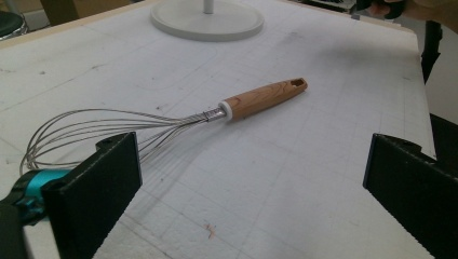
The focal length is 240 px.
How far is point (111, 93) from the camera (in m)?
0.254
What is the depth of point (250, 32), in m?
0.404
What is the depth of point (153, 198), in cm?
16.7
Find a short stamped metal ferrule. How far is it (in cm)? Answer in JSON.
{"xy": [214, 114], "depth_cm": 22.3}
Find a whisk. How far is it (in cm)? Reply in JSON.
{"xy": [59, 134], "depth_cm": 20.2}
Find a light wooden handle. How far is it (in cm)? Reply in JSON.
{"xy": [246, 104], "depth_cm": 23.2}
